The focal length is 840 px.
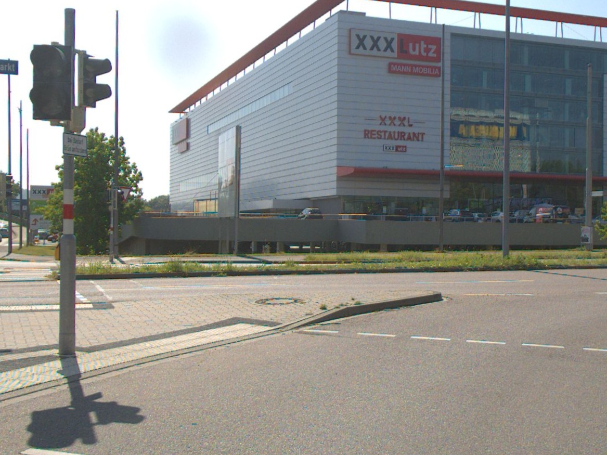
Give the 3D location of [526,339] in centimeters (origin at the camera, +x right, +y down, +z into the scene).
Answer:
(274, 132, 1024)

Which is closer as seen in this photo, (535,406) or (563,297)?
(535,406)

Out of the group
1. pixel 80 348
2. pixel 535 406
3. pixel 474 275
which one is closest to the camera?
pixel 535 406

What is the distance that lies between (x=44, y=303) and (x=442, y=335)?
6812 millimetres

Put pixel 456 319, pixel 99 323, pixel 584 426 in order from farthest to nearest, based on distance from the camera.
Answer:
1. pixel 456 319
2. pixel 99 323
3. pixel 584 426

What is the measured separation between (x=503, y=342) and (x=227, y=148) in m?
34.5

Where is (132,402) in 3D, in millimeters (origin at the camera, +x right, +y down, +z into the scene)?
(-1366, 1339, 6815)

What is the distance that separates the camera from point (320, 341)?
10047 mm

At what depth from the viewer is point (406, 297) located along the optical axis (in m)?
13.7

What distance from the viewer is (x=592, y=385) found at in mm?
7732

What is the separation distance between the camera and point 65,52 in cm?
869

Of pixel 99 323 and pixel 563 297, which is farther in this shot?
pixel 563 297

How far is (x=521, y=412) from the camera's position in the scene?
21.7 feet

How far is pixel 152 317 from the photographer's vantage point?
11.8 meters

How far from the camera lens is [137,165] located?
56.1 meters

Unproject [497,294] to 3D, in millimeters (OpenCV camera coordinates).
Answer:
(3586, 1168, 15391)

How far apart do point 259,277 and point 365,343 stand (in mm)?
10205

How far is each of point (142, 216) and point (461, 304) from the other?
42.1 m

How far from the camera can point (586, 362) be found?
29.0ft

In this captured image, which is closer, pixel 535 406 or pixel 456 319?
pixel 535 406

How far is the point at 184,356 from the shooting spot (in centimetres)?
898

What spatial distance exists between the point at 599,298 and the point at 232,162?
2906cm

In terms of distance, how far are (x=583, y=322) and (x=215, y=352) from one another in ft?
18.1
